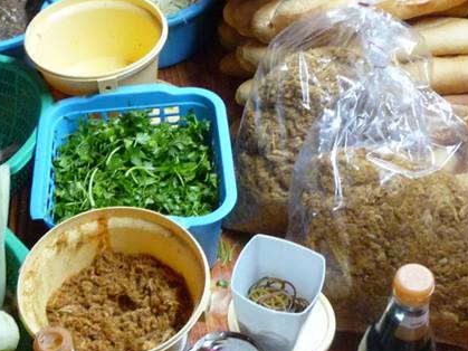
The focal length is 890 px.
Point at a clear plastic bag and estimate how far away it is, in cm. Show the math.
Pixel: (395, 206)
Edge pixels: (351, 85), (449, 342)
Size in pixels = sqrt((449 - 351)^2 + (342 - 85)^2) = 275 px
True size ≈ 29.5 cm
Distance from the camera = focal length * true size / size in pixels = 890 * 29.5 / 275 = 95.5 cm
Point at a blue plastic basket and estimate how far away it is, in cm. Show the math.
Pixel: (158, 113)
Edge pixels: (39, 131), (231, 158)
Size in pixels = sqrt((231 - 39)^2 + (158 - 131)^2) = 194 px
True size ≈ 24.0 cm
Distance from the camera = focal length * true size / size in pixels = 890 * 24.0 / 194 = 110.1 cm
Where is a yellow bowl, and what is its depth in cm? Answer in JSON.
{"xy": [124, 239], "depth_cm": 96.8}
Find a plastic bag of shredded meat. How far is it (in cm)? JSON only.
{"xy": [311, 85], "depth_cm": 102.8}
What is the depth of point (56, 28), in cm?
120.3
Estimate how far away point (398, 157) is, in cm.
96.4
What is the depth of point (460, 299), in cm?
91.6
